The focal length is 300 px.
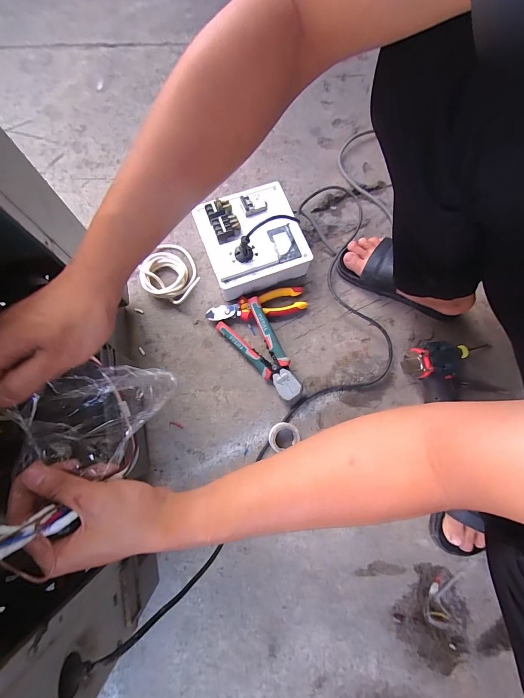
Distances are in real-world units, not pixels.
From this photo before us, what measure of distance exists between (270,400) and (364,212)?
0.47 metres

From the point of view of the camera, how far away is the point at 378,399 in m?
0.60

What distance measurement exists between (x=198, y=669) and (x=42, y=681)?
379mm

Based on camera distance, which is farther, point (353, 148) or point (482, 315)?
point (353, 148)

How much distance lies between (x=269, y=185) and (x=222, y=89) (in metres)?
0.41

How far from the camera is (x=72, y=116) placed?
2.445 ft

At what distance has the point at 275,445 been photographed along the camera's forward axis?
0.55m

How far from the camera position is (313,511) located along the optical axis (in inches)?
10.64

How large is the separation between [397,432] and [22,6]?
146.4 centimetres

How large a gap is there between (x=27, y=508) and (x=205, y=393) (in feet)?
1.17

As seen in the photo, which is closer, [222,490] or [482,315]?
[222,490]

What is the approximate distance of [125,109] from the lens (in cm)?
76.0

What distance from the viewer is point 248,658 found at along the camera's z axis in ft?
1.60

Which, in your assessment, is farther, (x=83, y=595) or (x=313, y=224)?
(x=313, y=224)

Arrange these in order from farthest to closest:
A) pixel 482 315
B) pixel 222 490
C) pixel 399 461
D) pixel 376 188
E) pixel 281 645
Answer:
pixel 376 188, pixel 482 315, pixel 281 645, pixel 222 490, pixel 399 461

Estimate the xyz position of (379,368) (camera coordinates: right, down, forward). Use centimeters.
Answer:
(23.4, 4.0, 60.4)

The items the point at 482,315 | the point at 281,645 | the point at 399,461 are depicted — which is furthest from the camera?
the point at 482,315

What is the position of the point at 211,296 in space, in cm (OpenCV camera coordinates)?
(-10.5, -10.9, 63.6)

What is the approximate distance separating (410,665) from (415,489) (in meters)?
0.48

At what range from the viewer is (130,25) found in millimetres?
853

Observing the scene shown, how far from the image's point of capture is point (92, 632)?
0.29 metres

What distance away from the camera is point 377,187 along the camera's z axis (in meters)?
0.71

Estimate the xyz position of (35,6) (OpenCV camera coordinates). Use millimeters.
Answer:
(-651, -984, 874)
